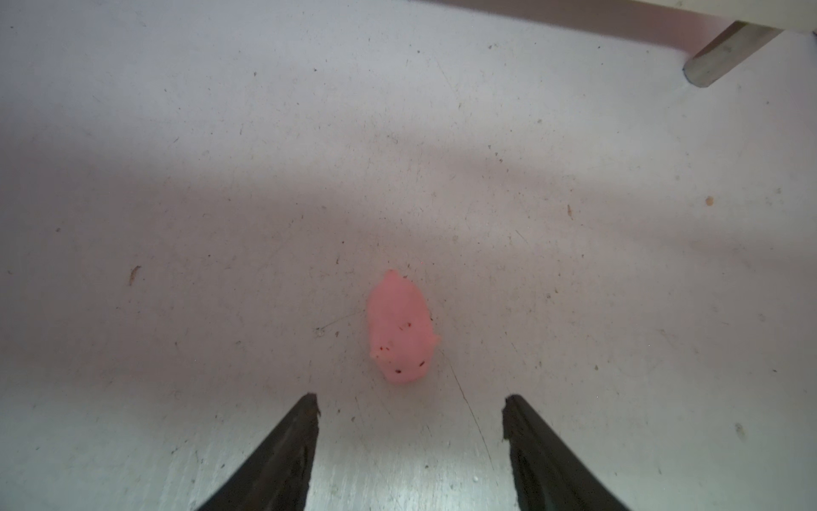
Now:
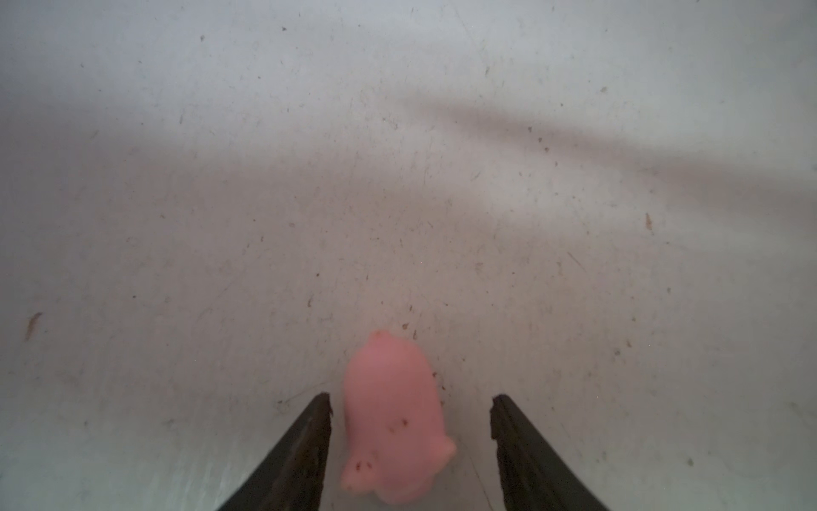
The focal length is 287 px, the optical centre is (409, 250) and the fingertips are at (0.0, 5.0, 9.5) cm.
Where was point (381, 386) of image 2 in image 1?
[394, 303]
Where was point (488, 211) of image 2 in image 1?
[461, 201]
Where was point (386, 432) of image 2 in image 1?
[397, 329]
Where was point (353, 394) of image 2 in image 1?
[373, 309]
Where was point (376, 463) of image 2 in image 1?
[392, 347]
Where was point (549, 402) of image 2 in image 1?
[503, 328]
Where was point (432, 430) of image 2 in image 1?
[428, 332]
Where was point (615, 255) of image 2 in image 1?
[547, 232]
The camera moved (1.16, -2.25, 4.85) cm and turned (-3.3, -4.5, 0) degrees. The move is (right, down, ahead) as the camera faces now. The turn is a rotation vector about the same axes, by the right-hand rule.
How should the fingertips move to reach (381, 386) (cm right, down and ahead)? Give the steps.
In image 1: (394, 303)
Lens distortion: small
Without the rotation = (394, 303) rotated by (3.3, 4.5, 0) degrees = (417, 286)
Disparity in y = 286 - 386 = -100 px
Pixels from centre = 286 - 250 = 36 px
Depth = (focal length · move down - pixels from centre · move ahead) / disparity = (287 · (-2.25) - 36 · 4.85) / (-100) = (-645.75 - 174.6) / (-100) = -820.35 / (-100) = 8.2 cm
Right of the camera ≈ -0.8 cm
Down from the camera ≈ 3.7 cm
From the fingertips = (right, down, depth) - fingertips = (-0.8, 3.7, 8.2) - (0.0, 5.0, 9.5) = (-0.8, -1.3, -1.3) cm
If I closed now, would that point be between the fingertips? no
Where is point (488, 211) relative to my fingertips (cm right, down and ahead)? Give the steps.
In image 1: (461, 201)
Lens distortion: small
Without the rotation = (461, 201) rotated by (3.3, 4.5, 0) degrees = (485, 183)
Disparity in y = 183 - 211 = -28 px
Pixels from centre = 183 - 250 = -67 px
Depth = (focal length · move down - pixels from centre · move ahead) / disparity = (287 · (-2.25) - (-67) · 4.85) / (-28) = (-645.75 - (-324.95)) / (-28) = -320.8 / (-28) = 11.5 cm
Right of the camera = (x - centre x) · depth / focal length = (488 - 409) · 11.5 / 287 = 3.2 cm
Down from the camera = (y - centre y) · depth / focal length = (211 - 250) · 11.5 / 287 = -1.6 cm
From the fingertips = (right, down, depth) - fingertips = (3.2, -1.6, 11.5) - (0.0, 5.0, 9.5) = (3.2, -6.6, 2.0) cm
If I closed now, would that point be between the fingertips? no
